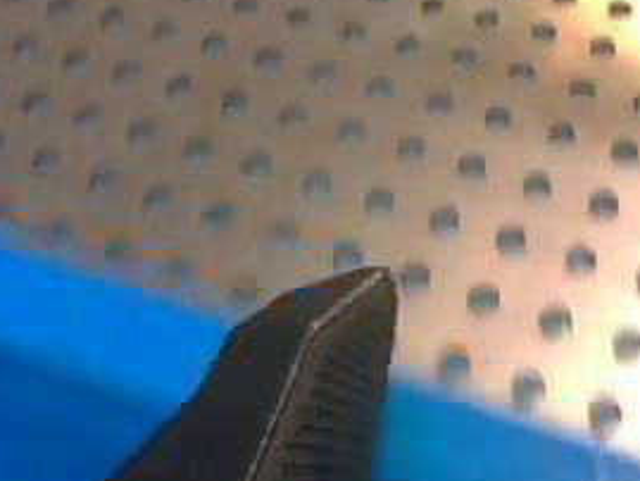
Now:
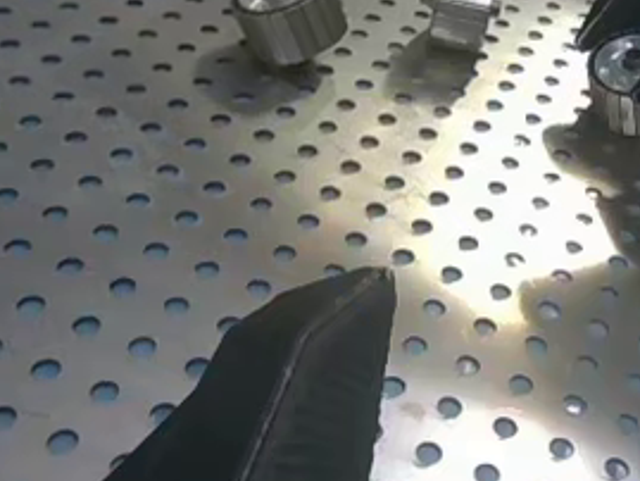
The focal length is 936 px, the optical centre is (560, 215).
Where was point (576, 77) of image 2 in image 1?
out of view
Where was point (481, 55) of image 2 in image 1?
out of view
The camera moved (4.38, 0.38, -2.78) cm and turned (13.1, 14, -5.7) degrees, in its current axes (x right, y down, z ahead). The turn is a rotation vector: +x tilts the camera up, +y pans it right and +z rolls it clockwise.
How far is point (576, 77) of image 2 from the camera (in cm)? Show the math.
Same point in image 1: out of view, so can't triangulate
Depth ≈ 34.7 cm
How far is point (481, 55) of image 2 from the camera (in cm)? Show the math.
Same point in image 1: out of view, so can't triangulate
Depth ≈ 34.7 cm
